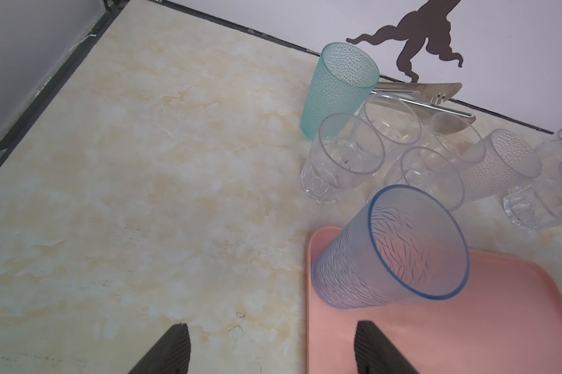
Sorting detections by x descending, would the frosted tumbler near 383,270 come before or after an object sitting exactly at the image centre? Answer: Before.
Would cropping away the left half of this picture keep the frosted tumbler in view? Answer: Yes.
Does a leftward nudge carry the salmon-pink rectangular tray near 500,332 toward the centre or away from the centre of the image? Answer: Toward the centre.
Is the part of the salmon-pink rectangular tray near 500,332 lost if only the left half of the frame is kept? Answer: Yes.
